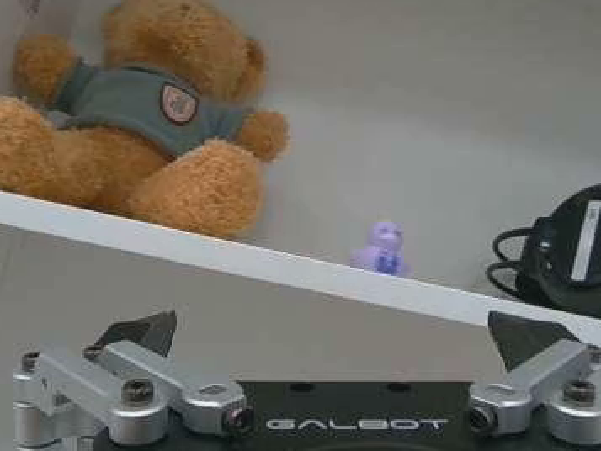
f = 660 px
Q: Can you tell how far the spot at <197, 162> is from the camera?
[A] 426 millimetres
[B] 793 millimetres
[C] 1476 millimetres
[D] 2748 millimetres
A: A
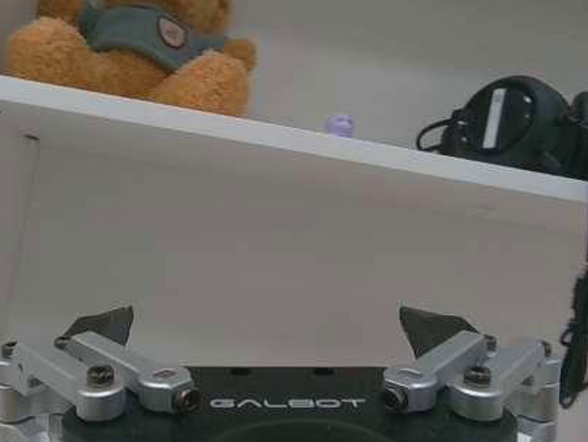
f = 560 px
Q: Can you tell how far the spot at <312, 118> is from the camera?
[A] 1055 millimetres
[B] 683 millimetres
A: B
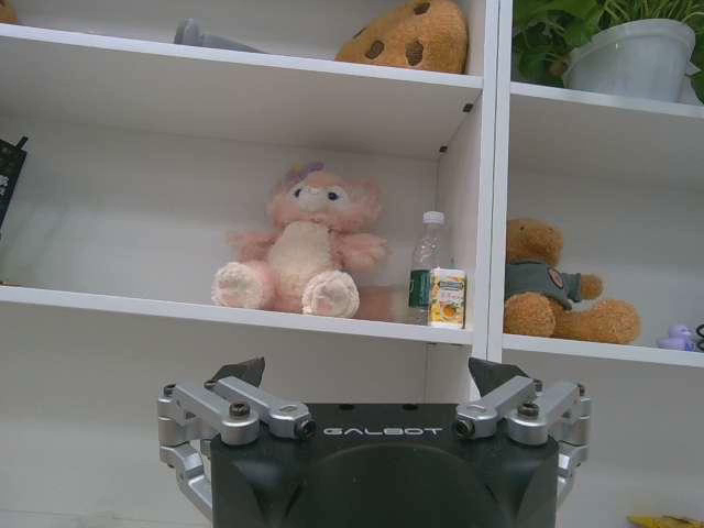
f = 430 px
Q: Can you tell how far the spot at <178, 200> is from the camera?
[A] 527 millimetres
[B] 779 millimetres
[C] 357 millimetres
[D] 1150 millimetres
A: B
